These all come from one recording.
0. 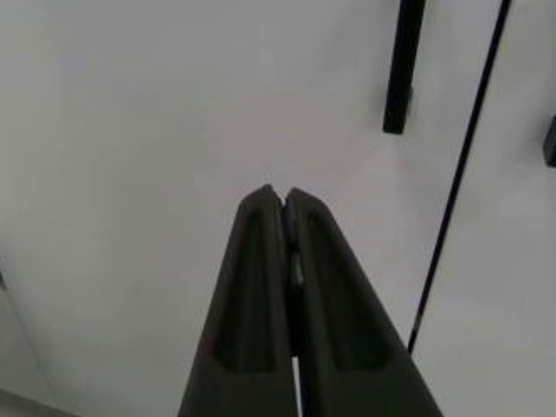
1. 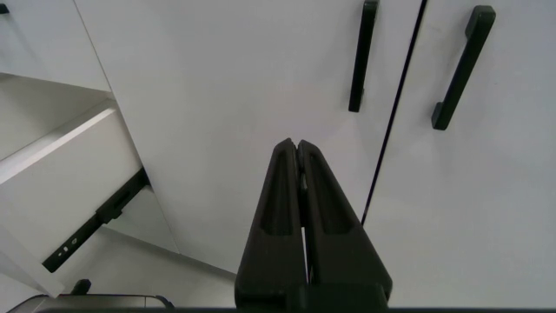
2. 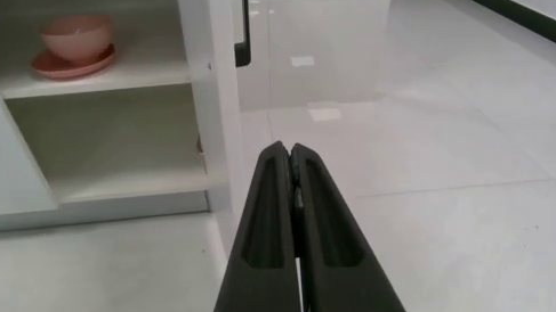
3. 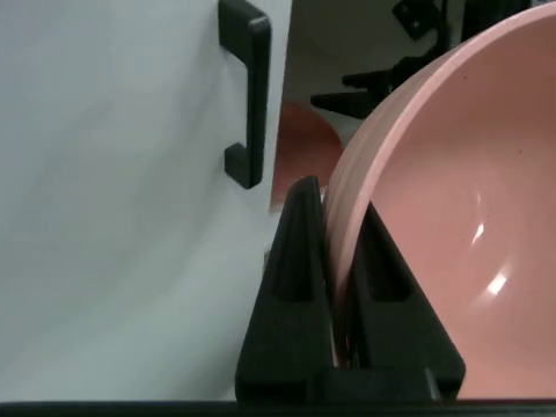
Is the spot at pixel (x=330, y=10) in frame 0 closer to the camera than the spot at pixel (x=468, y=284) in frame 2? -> yes
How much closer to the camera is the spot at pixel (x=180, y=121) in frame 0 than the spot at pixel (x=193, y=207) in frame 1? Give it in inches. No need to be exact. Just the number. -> 7
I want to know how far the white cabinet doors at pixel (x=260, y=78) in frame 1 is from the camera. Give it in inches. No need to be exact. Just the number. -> 12
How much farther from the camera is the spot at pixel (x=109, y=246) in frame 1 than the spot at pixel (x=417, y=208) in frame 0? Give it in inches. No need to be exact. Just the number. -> 20
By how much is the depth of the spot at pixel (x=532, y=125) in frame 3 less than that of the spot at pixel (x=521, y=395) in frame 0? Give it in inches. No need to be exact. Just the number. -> 8
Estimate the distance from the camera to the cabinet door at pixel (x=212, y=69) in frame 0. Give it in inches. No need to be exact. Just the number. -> 12
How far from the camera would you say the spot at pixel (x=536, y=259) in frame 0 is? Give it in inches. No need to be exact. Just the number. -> 11
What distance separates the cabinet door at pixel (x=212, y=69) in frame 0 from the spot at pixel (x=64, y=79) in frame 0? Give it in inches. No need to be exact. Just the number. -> 4
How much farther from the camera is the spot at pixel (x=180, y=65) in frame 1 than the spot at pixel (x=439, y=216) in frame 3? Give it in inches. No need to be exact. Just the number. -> 6
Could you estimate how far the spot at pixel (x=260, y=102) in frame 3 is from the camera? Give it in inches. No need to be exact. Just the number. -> 7
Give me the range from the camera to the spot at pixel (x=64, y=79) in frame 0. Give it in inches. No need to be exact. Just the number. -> 13
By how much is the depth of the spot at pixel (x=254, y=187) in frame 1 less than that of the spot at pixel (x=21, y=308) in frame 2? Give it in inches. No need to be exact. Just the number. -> 14
